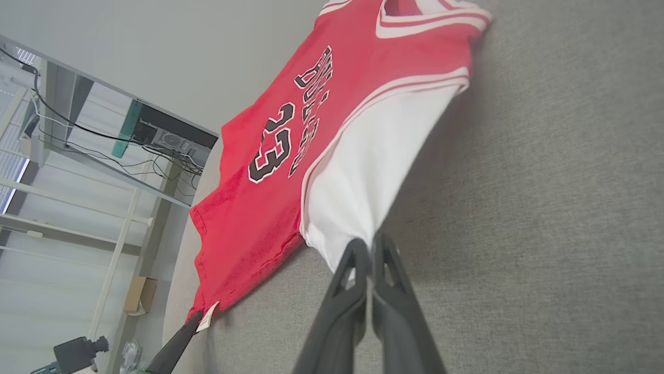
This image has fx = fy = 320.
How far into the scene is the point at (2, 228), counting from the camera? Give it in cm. About 177.0 cm.
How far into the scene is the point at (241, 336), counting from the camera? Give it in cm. About 34.4 cm.
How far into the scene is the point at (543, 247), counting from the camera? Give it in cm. About 13.7 cm.
